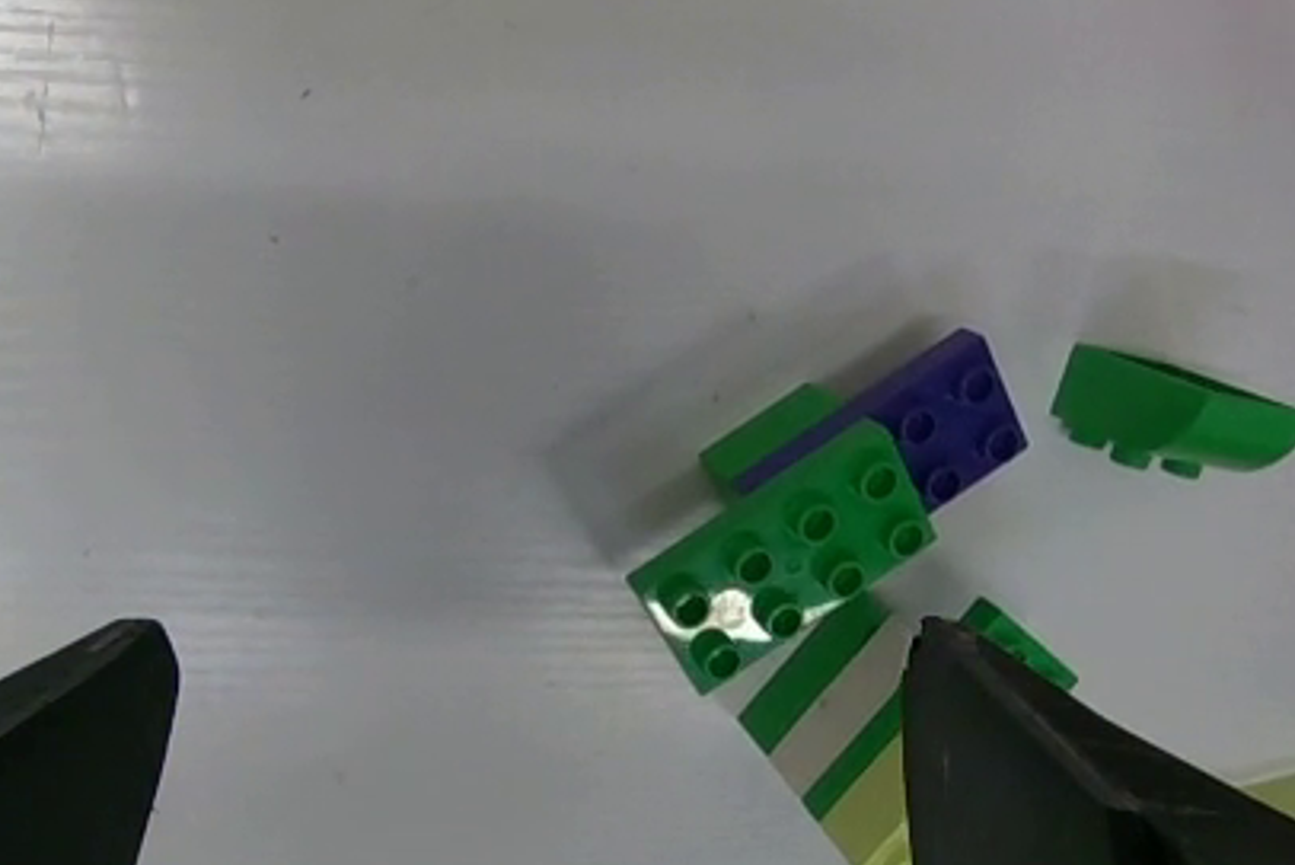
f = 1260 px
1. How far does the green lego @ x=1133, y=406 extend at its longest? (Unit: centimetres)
5.2 centimetres.
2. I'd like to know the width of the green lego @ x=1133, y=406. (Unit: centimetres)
2.3 centimetres.
